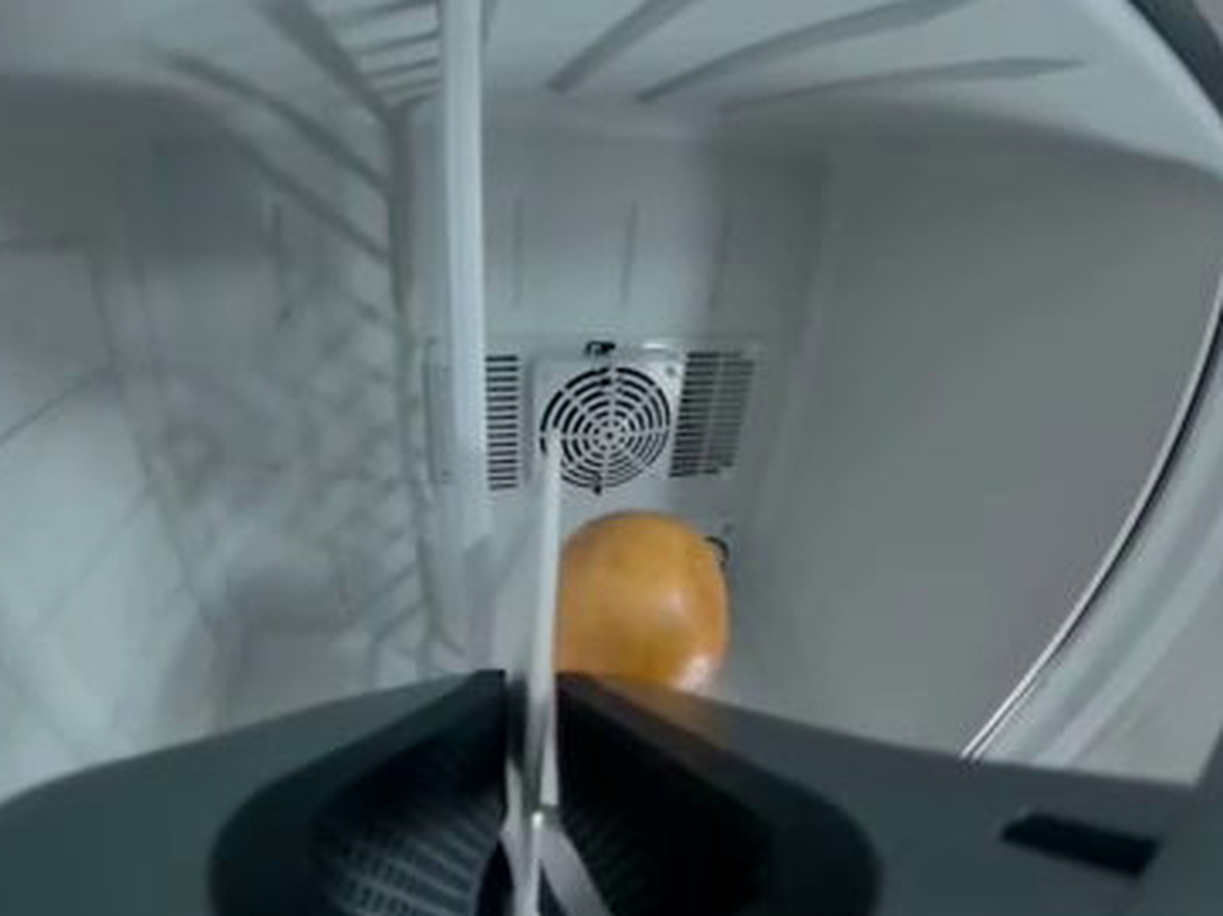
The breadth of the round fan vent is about 83 mm.
